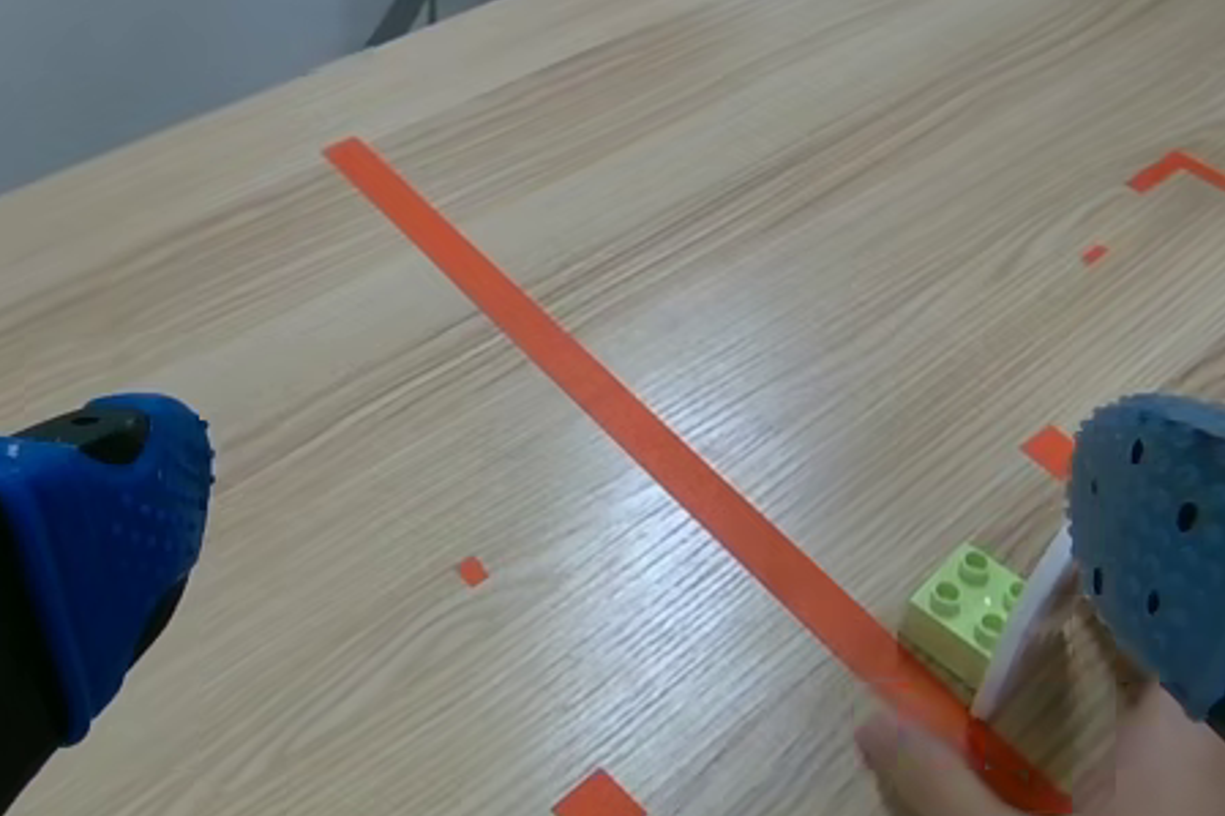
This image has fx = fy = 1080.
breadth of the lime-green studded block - 0.026 m.
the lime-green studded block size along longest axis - 0.037 m.
